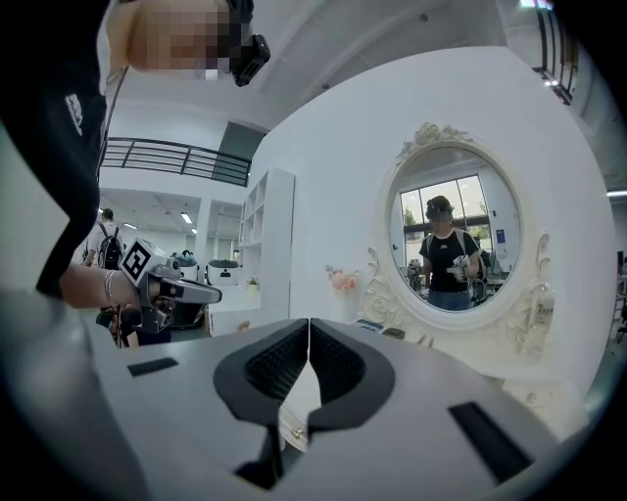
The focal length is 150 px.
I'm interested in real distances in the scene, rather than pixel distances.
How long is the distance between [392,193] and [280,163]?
59.77 inches

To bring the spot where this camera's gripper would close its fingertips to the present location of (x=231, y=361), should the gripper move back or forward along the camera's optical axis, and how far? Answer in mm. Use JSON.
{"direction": "back", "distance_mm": 58}

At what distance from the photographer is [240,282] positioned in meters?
1.723

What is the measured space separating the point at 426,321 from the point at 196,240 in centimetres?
346.9

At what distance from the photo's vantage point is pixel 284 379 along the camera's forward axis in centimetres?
7.2

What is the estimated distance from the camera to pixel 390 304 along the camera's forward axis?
50.6 cm

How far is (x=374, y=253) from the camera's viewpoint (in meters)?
0.575

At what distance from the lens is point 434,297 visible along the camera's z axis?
1.335 ft

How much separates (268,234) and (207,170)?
3385mm

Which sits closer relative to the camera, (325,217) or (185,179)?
(325,217)

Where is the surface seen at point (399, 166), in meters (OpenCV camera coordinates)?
(0.348, -0.322, 0.494)

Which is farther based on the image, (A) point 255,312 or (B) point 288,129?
(B) point 288,129

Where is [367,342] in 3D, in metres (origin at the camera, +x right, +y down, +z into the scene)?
(0.030, 0.051, 0.068)

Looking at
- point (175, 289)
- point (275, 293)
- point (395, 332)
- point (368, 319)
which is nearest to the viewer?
point (175, 289)

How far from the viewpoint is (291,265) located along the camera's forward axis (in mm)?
1208

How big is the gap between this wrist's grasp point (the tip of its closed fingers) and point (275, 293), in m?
1.092

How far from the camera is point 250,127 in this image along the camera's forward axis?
11.977 ft

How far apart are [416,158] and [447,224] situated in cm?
28.1

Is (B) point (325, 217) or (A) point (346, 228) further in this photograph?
(B) point (325, 217)

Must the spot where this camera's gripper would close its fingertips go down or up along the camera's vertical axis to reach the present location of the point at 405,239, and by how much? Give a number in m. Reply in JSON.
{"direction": "up", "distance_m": 0.086}

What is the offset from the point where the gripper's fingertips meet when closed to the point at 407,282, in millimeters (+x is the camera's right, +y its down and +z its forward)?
(365, 77, 384)

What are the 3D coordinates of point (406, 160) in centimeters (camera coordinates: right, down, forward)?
(37.0, -34.0, 47.1)

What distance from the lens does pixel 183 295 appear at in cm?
19.1

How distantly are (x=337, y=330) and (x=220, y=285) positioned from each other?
2579mm

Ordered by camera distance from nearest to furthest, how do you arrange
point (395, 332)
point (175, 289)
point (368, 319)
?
point (175, 289) → point (395, 332) → point (368, 319)

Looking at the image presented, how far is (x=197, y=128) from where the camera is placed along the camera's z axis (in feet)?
8.785

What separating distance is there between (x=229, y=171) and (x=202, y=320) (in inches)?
136.95
